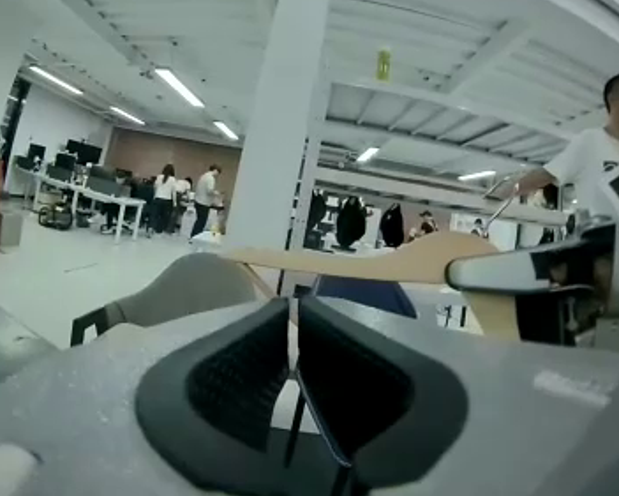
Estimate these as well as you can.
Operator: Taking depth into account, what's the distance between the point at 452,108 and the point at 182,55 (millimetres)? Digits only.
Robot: 3226
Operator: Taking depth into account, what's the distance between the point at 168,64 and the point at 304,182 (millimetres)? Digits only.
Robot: 3389
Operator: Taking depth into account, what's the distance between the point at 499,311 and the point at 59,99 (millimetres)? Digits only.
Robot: 6070
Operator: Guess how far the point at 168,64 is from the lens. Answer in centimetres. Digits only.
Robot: 275.6
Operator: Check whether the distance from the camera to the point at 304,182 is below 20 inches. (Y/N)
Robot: N.
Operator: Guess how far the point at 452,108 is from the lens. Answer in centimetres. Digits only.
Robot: 99.1
